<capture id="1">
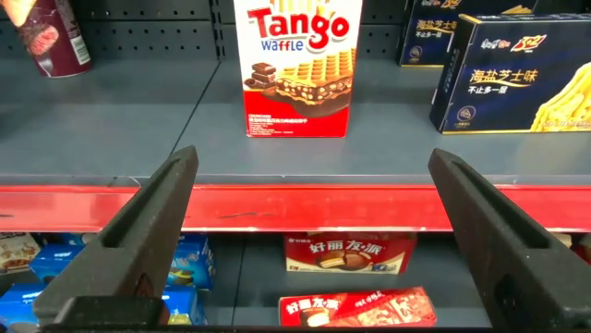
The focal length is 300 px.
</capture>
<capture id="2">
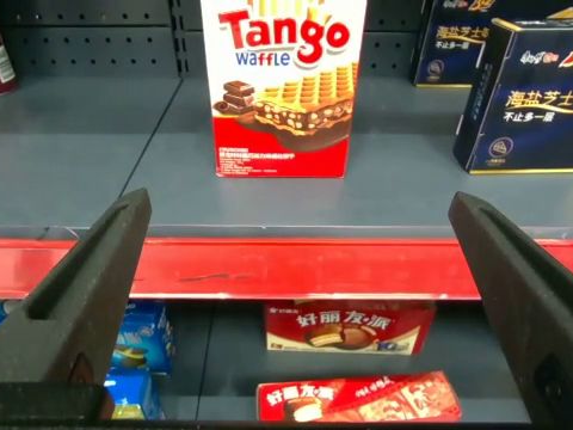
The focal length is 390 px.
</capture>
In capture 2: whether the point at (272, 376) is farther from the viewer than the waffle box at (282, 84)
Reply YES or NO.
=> YES
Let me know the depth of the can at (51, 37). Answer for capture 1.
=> roughly 38.9 cm
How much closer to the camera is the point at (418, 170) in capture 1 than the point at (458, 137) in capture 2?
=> 5.9 cm
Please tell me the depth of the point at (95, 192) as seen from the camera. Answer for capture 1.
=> roughly 24.7 cm
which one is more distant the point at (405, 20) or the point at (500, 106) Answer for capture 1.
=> the point at (405, 20)
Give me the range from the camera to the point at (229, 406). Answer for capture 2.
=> roughly 55.4 cm
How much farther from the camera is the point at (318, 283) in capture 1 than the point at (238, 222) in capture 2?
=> 35.0 cm
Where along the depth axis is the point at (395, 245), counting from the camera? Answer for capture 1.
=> roughly 56.7 cm
